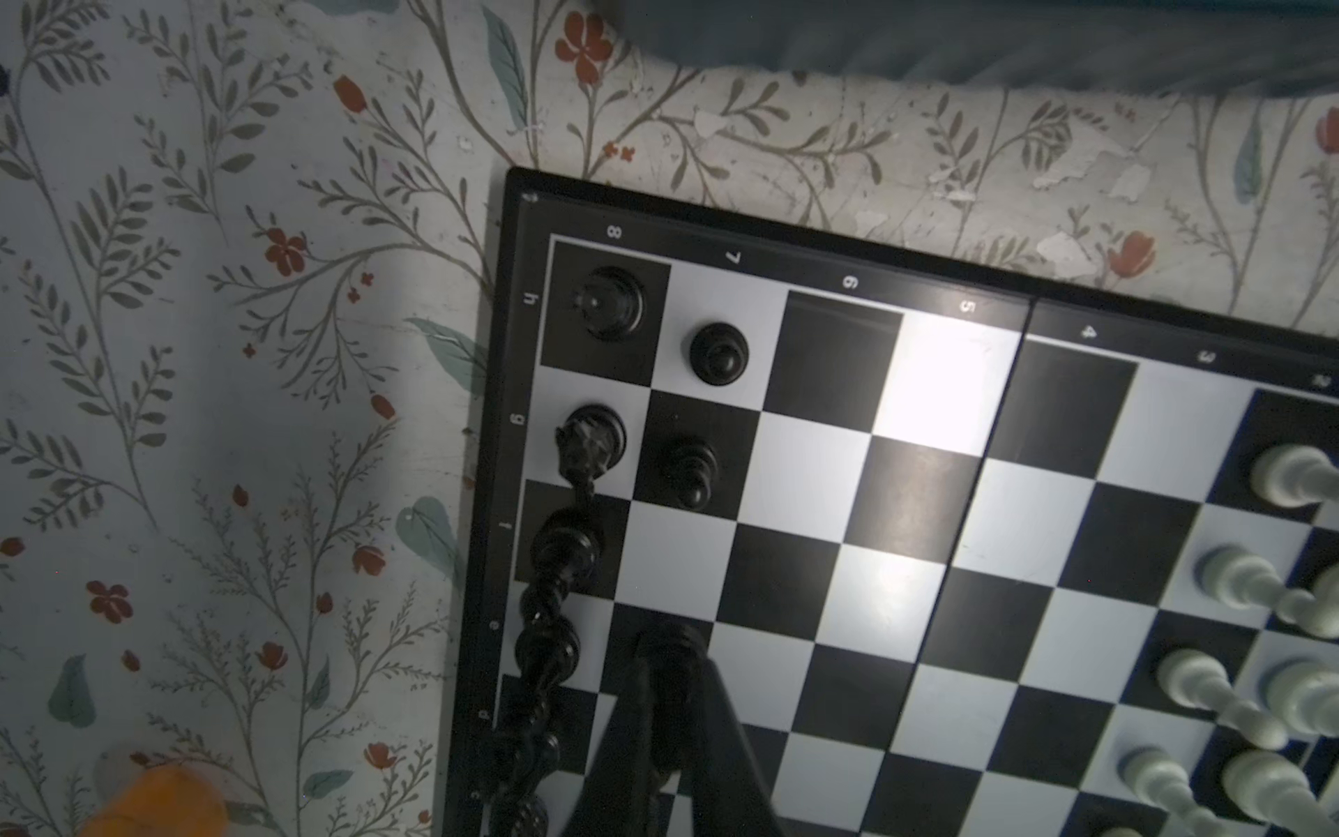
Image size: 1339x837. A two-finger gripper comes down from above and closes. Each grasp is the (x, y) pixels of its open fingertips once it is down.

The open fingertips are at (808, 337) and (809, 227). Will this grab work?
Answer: No

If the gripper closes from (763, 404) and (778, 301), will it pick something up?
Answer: No

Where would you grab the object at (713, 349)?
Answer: [[715, 405], [727, 302]]

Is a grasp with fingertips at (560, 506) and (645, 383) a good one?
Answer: Yes

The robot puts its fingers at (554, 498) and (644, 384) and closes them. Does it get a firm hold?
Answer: Yes

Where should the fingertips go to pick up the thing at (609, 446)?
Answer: [[536, 390], [649, 479]]

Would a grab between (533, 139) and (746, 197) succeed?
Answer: No

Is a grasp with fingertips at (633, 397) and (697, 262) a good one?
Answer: No

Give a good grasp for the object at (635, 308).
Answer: [[554, 296], [676, 324]]

